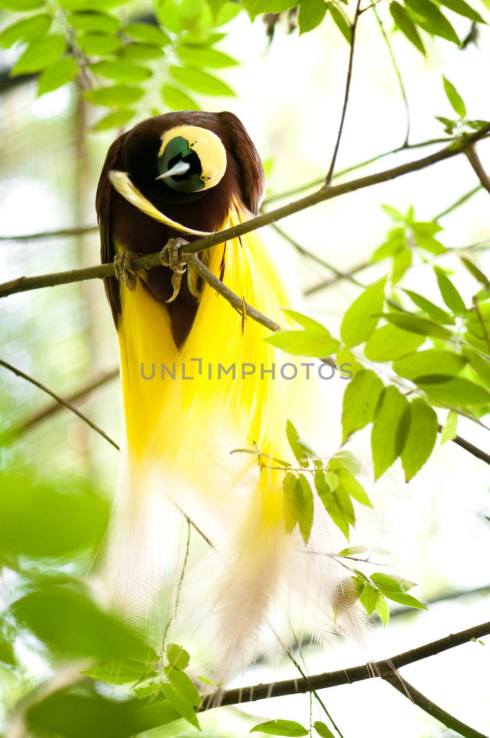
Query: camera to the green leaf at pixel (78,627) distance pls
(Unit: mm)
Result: 599 mm
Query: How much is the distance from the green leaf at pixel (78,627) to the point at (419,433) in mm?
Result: 346 mm
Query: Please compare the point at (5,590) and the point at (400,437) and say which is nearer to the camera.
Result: The point at (5,590)
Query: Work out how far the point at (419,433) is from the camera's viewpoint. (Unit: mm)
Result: 825 mm
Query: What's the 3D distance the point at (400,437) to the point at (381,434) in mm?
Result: 16 mm
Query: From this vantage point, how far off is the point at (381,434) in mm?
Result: 822 mm
